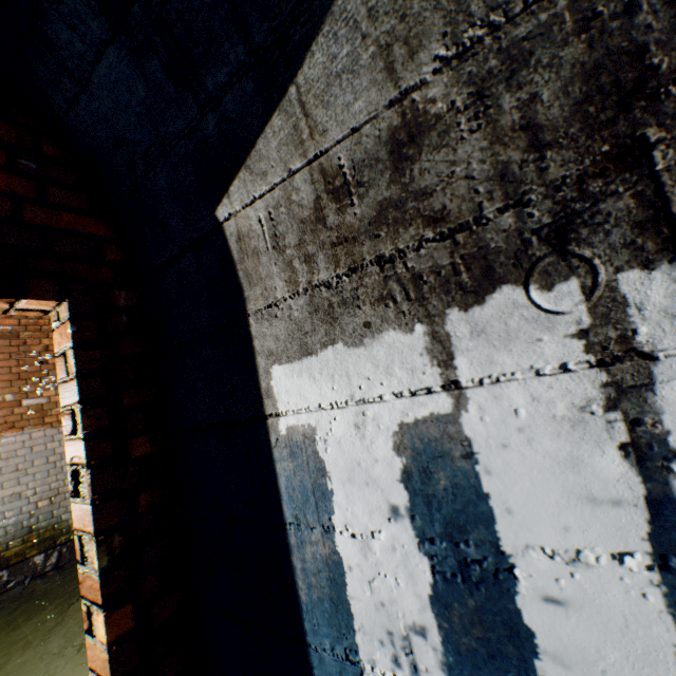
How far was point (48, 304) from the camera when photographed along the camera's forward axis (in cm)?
118

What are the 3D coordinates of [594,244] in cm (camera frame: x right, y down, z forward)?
(45, -17, 60)

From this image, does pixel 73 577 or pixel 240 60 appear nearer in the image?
pixel 240 60

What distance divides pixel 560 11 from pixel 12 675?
18.2 ft

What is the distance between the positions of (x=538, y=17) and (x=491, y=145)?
0.22 metres

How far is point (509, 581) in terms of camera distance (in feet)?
2.25

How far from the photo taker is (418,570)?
0.80m

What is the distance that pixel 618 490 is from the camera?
585 mm

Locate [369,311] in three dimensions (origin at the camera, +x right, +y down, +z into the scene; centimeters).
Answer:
(8, -7, 86)

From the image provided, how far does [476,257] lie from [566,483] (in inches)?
18.4

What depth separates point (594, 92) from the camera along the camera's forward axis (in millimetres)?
592

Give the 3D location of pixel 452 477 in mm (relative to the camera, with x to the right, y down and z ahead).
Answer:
(253, 309, 747)

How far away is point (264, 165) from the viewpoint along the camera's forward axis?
1.02m

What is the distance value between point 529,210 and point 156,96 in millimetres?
1209

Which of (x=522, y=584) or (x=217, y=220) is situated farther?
(x=217, y=220)

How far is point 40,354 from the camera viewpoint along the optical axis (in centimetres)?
482

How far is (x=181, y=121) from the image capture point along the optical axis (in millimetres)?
1123

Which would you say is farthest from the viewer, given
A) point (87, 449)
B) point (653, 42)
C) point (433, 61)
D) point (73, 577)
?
point (73, 577)

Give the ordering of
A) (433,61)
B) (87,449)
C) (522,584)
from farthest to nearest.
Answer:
(87,449), (433,61), (522,584)

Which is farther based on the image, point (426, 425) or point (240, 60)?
point (240, 60)

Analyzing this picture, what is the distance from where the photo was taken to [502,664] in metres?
0.70

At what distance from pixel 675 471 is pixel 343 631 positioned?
0.87 meters

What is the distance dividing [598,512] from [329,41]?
46.4 inches
